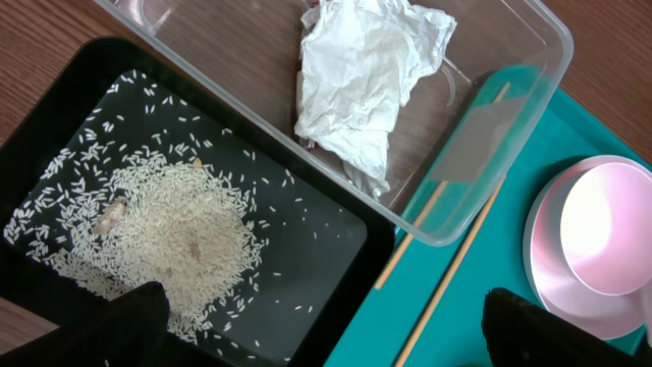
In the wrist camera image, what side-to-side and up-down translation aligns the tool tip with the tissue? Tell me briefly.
Go 38 millimetres right and 60 millimetres up.
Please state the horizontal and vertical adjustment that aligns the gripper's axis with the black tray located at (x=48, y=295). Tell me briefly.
Move 205 millimetres left and 106 millimetres down.
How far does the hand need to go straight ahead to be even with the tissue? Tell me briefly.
210 millimetres from the fingertips.
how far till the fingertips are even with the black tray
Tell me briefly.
108 millimetres or so.
